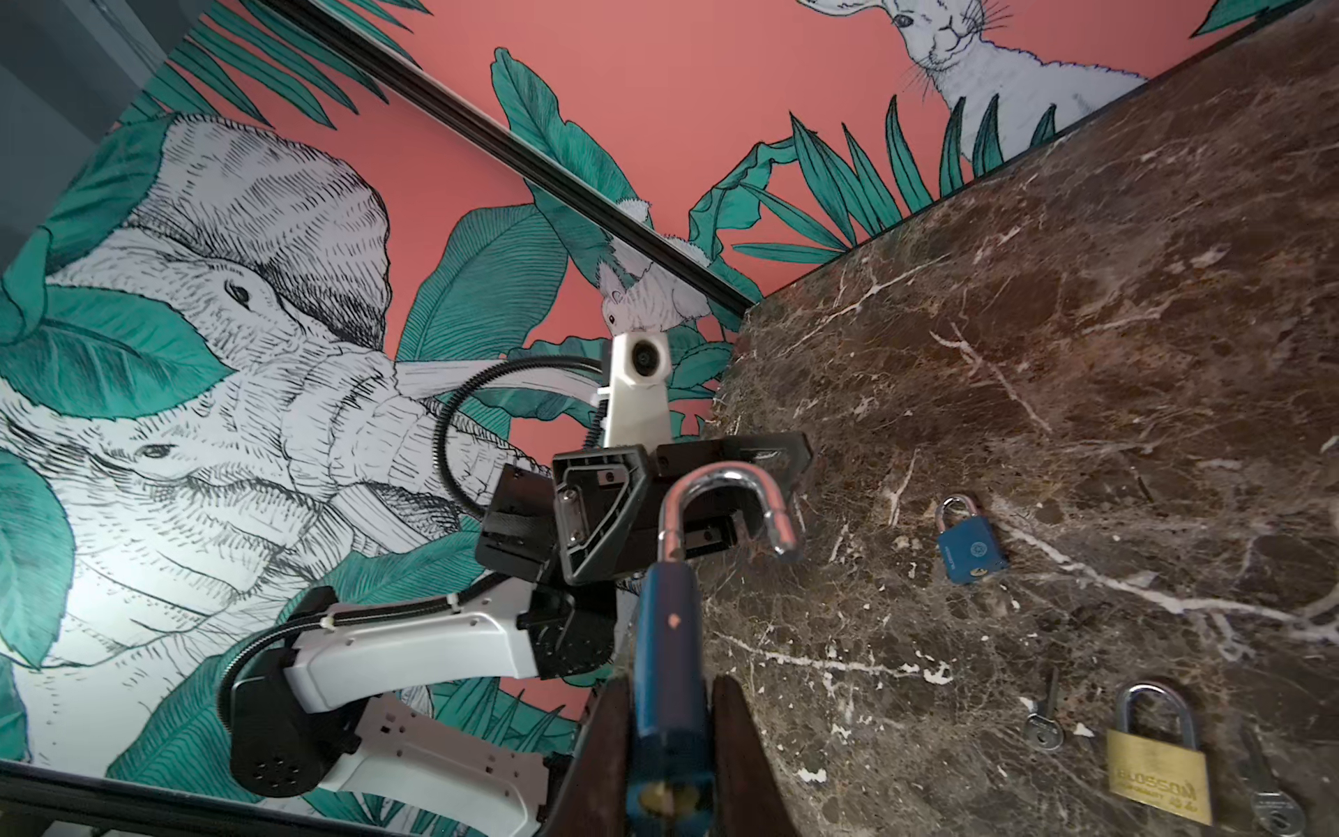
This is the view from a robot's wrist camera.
Rebuilding this photo as paper cutout layers, should the brass padlock located at (1160, 774) be placed behind the small padlock located at (969, 547)? Format: JSON
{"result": "no"}
Which side should I shove the brass padlock located at (1160, 774) from, right or left, so it slides out of the frame across the more distant side edge? Format: JSON
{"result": "right"}
